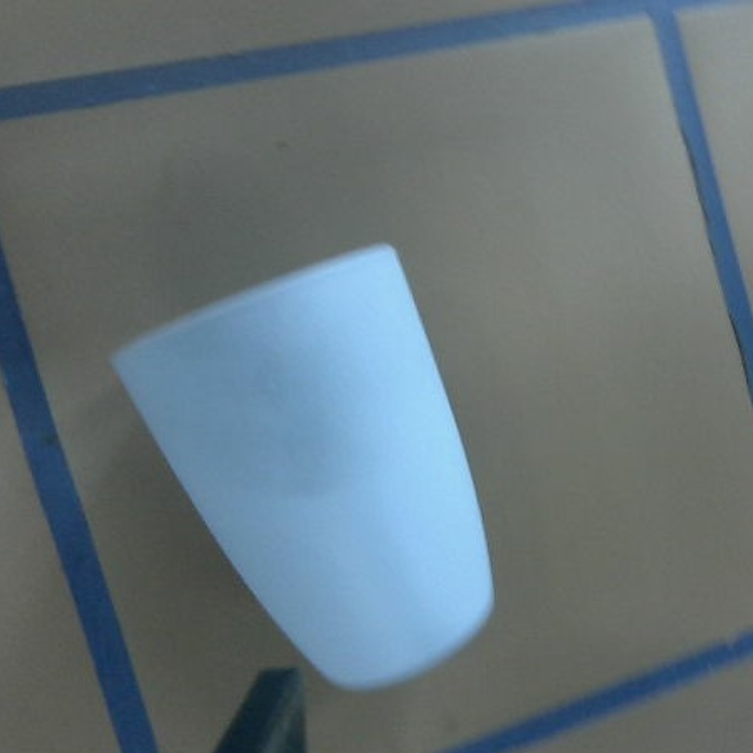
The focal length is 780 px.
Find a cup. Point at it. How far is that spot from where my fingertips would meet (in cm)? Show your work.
Where the fingertips would meet: pixel (533, 682), depth: about 16.0 cm
Cup: pixel (293, 404), depth: about 19.1 cm
Ahead = object depth - fingertip depth = 19.1 - 16.0 = 3.1 cm
Right of the fingertips: about -5.7 cm
Down from the fingertips: about -5.7 cm
Straight-line distance = sqrt(ahead^2 + right^2 + down^2) = sqrt(3.1^2 + (-5.7)^2 + (-5.7)^2) = 8.6 cm
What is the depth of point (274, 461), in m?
0.195
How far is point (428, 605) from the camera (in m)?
0.215
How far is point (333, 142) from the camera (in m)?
0.253
